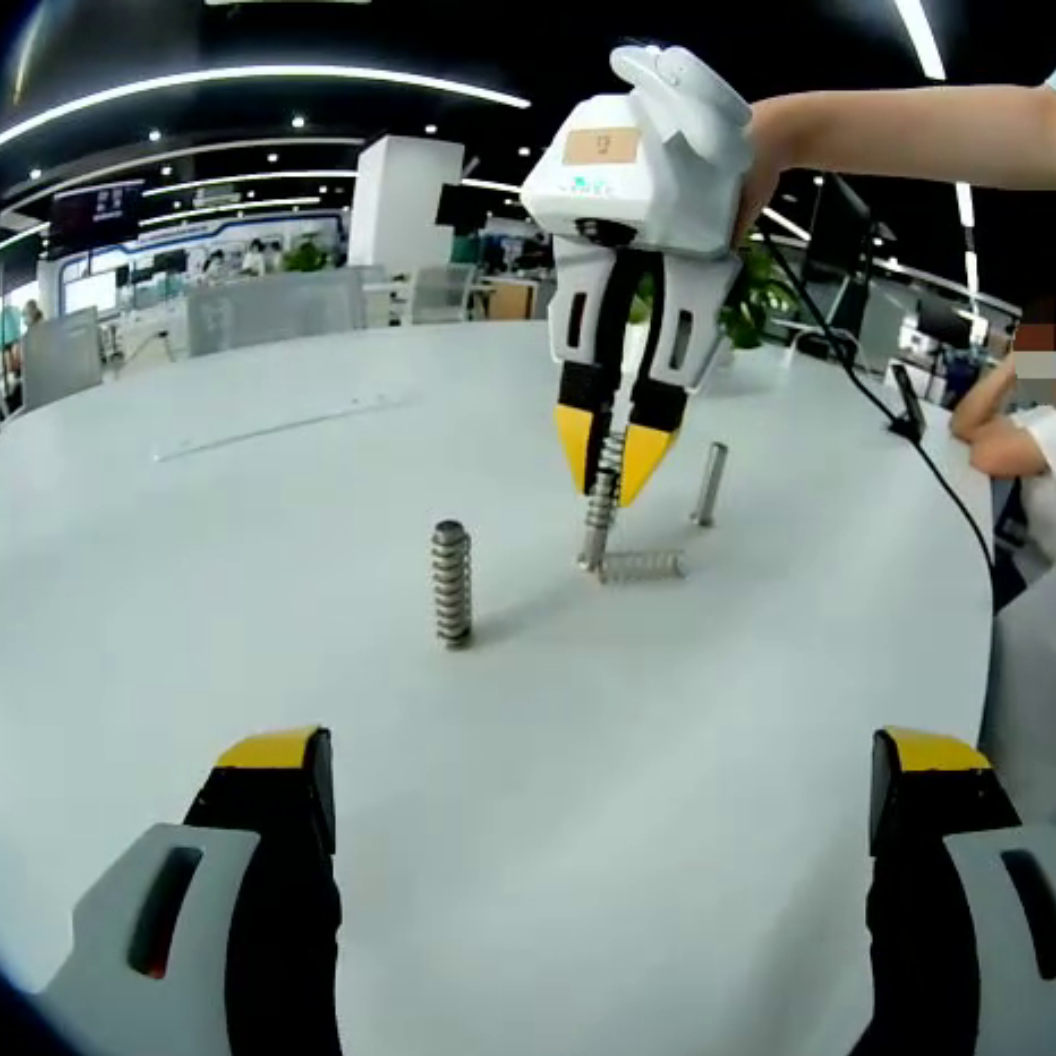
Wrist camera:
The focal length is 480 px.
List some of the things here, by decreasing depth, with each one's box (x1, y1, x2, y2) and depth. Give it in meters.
black monitor: [918, 295, 972, 351]; 3.769 m
black monitor: [435, 184, 487, 236]; 3.171 m
gray office chair: [406, 263, 476, 324]; 2.780 m
green potted plant: [283, 238, 329, 272]; 2.335 m
black monitor: [804, 174, 875, 281]; 1.422 m
gray office chair: [186, 267, 365, 358]; 0.756 m
metal pin: [691, 442, 727, 528]; 0.324 m
metal pin: [580, 469, 619, 573]; 0.246 m

